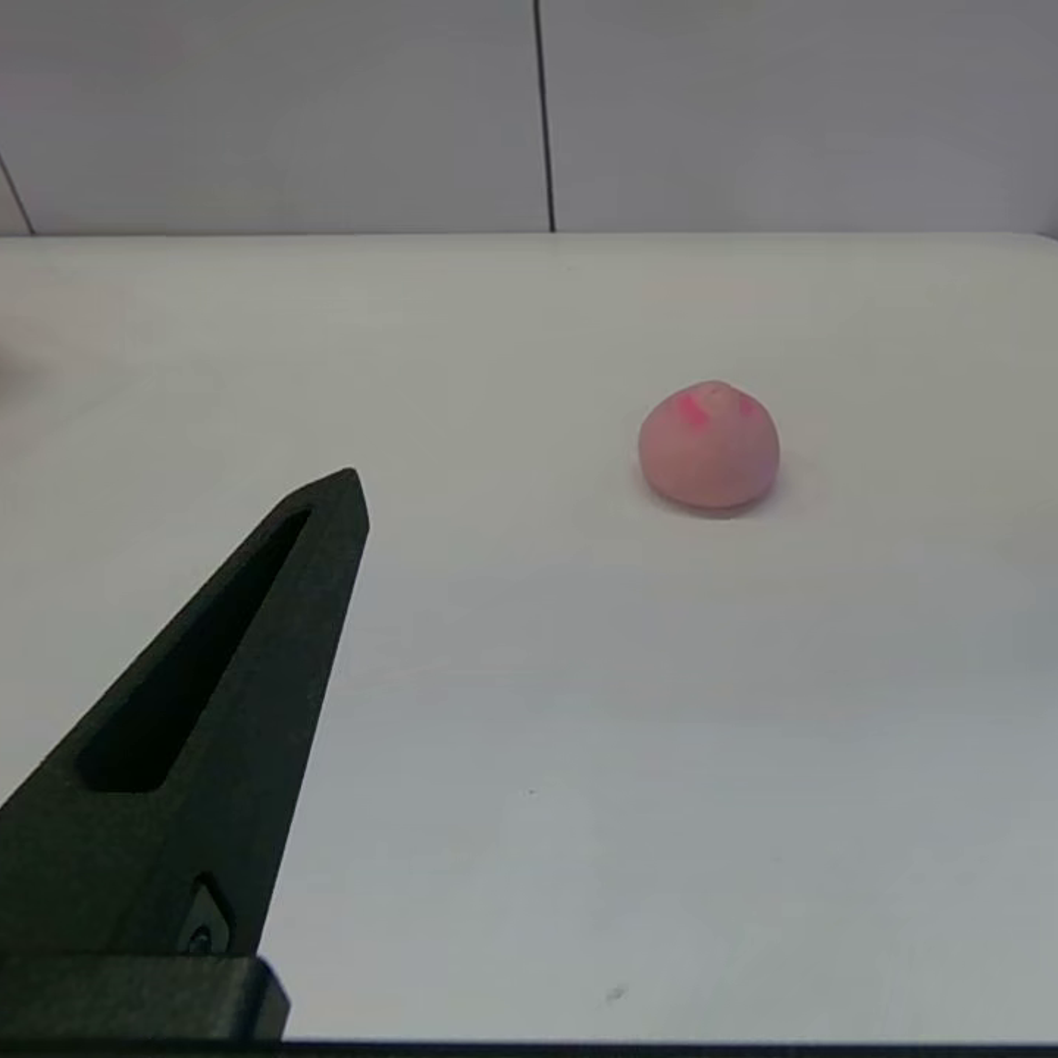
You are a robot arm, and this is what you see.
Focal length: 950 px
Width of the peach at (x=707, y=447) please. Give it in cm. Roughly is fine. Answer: Maybe 6 cm.
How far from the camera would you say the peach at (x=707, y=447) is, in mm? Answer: Estimated at 401 mm.
